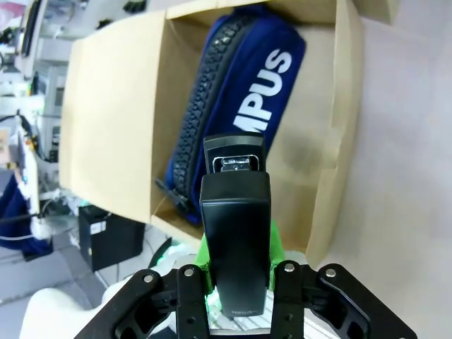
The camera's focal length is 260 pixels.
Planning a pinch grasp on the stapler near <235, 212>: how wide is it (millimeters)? 26
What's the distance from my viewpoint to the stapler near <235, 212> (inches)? 3.8
